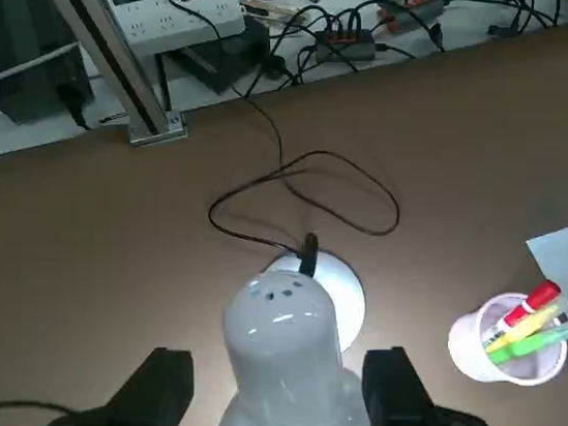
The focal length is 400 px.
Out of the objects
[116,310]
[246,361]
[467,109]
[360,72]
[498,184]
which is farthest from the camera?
[360,72]

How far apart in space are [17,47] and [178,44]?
0.810 ft

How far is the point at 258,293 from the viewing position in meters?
0.169

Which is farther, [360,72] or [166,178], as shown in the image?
[360,72]

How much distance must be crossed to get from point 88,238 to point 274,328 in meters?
0.476

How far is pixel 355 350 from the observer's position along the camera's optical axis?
1.557 feet

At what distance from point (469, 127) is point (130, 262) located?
0.523m

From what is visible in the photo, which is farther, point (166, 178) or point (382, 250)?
point (166, 178)

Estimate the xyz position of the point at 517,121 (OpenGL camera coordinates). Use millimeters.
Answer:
(356, 140, -593)

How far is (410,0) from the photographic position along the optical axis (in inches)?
26.17

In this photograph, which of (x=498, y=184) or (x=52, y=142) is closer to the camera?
(x=498, y=184)

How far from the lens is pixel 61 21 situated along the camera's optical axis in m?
0.651

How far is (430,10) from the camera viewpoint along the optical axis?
0.669 meters

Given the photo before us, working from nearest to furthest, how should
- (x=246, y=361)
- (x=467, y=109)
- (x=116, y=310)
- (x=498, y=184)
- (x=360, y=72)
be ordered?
(x=246, y=361)
(x=116, y=310)
(x=498, y=184)
(x=467, y=109)
(x=360, y=72)

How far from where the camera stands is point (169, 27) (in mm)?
596

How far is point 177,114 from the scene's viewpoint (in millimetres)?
621

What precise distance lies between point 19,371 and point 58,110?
15.45 inches

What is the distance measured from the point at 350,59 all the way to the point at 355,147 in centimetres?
16.3

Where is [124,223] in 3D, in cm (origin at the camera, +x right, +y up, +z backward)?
(-21.8, -1.6, -56.2)

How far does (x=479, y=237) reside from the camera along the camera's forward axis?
0.523 meters

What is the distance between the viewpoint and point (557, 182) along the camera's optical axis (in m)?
0.548

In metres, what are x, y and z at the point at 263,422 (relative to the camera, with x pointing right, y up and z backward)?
(-0.009, -0.096, -0.179)

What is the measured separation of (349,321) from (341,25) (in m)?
0.465
